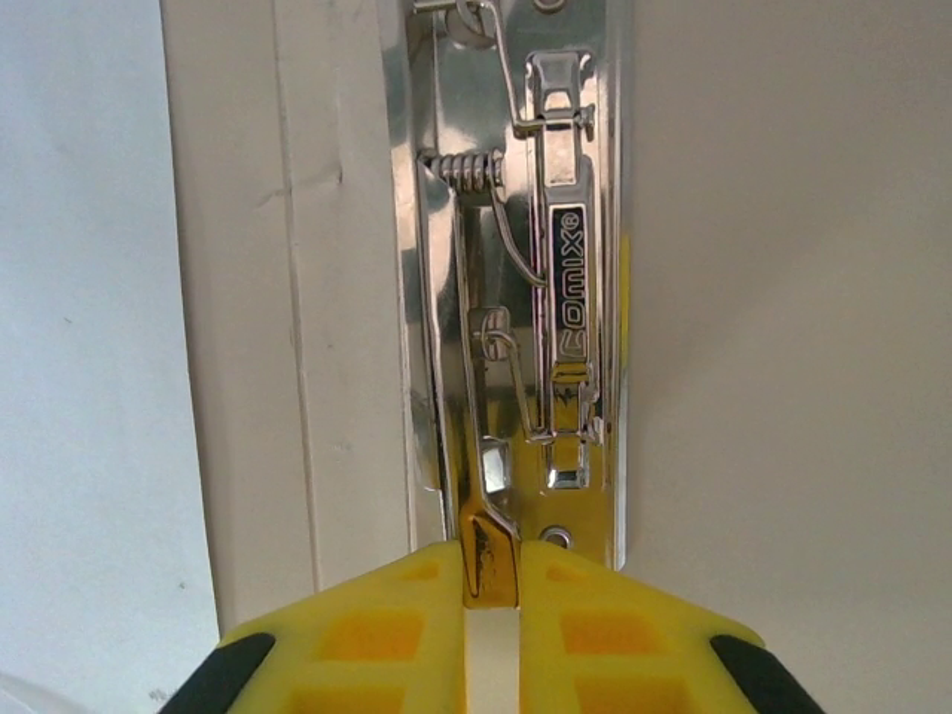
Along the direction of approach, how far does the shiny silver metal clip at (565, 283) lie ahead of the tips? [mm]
17 millimetres
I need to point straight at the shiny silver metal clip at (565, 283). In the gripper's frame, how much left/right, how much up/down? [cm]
1.1 centimetres right and 4.3 centimetres up
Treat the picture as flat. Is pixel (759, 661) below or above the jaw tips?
below
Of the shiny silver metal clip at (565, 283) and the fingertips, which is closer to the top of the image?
the shiny silver metal clip at (565, 283)
